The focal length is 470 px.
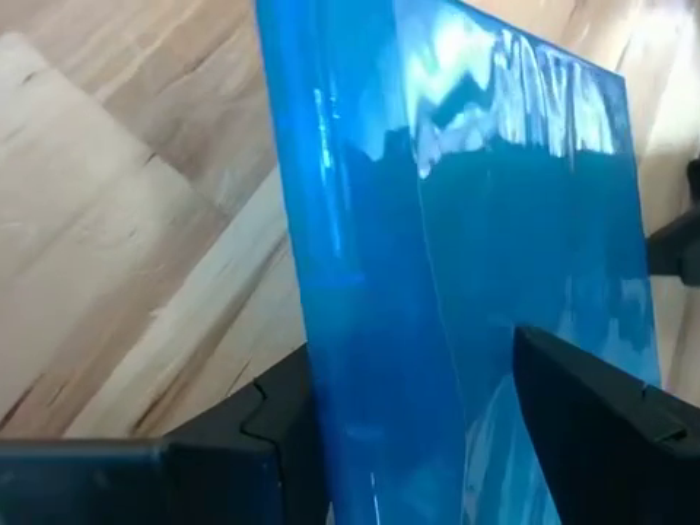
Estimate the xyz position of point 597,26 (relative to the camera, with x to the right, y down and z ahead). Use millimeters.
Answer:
(101, -96, 183)

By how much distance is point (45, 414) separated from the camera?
73 mm

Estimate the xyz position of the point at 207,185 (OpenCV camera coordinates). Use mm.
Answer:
(-25, -14, 87)

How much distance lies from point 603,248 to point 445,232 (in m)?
0.085

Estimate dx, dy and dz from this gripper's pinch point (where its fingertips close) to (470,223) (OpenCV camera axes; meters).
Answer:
(0.008, -0.030, 0.005)

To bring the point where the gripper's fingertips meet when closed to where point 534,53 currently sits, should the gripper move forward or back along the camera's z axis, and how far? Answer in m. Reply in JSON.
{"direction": "forward", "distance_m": 0.028}

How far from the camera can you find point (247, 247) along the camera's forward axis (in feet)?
0.301

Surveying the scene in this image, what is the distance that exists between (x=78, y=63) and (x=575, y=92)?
0.464 feet

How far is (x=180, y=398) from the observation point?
0.085 meters

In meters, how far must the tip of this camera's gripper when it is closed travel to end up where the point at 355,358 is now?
0.034

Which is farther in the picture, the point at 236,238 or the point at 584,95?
the point at 584,95

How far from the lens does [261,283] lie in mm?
93

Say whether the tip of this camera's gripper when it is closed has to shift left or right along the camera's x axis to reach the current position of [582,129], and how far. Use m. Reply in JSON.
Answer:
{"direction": "right", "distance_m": 0.058}

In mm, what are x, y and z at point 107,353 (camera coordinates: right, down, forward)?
(-38, 14, 78)

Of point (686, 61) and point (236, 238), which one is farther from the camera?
point (686, 61)

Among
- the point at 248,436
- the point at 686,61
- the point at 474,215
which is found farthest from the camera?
the point at 686,61

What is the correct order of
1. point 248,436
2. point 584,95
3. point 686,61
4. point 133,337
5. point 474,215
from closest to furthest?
point 248,436 → point 133,337 → point 474,215 → point 584,95 → point 686,61

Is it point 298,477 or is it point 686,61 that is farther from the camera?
point 686,61

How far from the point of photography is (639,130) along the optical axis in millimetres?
205

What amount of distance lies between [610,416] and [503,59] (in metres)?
0.099

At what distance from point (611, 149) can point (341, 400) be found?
0.485ft

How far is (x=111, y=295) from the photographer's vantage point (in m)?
0.078

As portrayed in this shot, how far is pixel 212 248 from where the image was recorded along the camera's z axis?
8.8 centimetres

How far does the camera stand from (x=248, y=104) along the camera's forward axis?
0.304ft

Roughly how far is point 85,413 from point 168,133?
0.047 m

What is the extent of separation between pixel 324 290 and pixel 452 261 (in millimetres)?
41

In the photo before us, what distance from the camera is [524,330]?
9.9 cm
